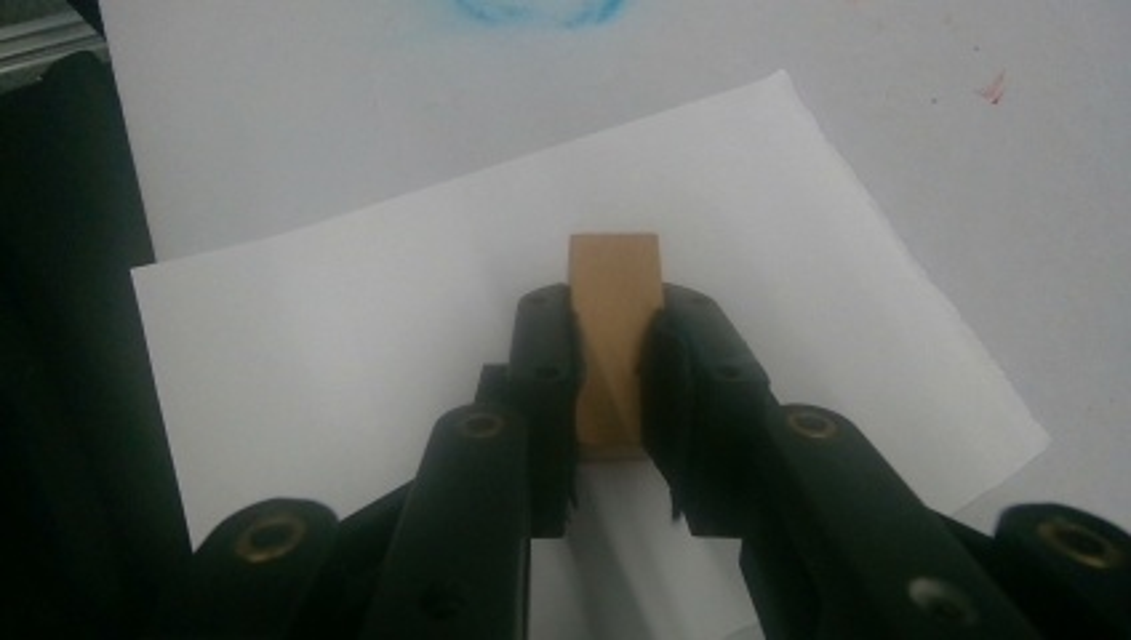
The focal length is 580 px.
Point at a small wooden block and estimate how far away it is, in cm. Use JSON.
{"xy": [612, 302], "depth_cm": 9.3}
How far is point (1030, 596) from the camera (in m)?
0.056
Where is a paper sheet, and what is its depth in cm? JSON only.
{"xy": [334, 348], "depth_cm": 11.1}
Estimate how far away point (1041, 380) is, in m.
0.115
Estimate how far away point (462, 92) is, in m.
0.136
